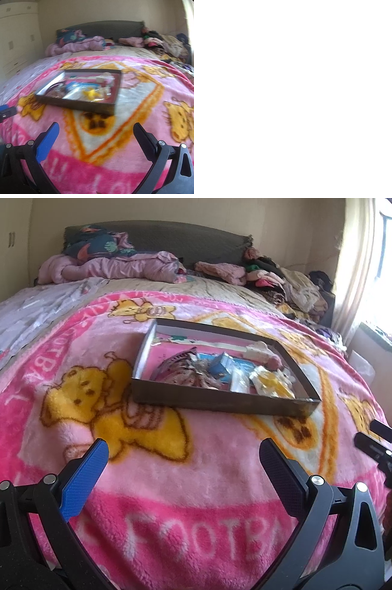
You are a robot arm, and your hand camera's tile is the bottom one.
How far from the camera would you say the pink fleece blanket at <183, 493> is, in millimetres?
171 millimetres

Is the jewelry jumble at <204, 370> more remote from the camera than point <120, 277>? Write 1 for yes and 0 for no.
0

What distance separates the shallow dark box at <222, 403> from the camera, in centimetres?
24.6 centimetres

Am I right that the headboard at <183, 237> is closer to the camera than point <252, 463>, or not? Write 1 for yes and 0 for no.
0

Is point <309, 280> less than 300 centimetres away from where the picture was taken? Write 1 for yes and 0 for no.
1

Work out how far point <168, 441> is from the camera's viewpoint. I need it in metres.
0.209 metres

